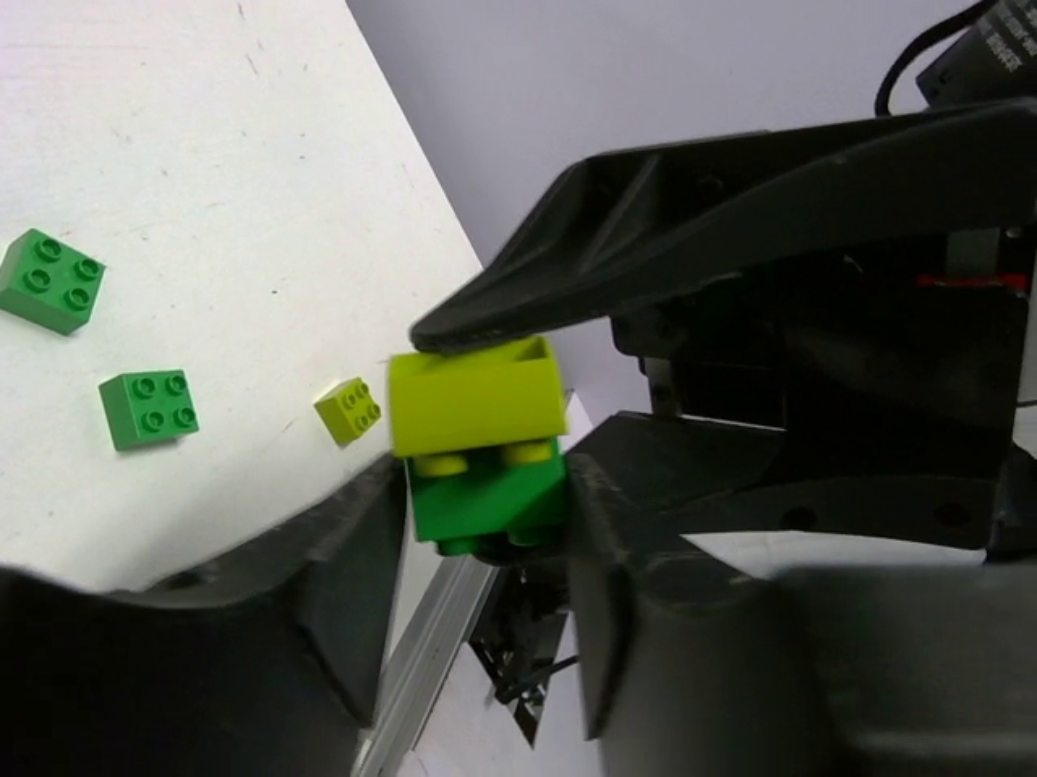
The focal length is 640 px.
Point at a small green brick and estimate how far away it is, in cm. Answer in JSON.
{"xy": [49, 282], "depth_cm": 26.3}
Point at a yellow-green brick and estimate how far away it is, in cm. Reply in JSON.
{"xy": [483, 397], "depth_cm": 11.7}
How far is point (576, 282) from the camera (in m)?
0.13
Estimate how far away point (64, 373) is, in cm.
28.0
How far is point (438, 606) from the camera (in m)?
0.46
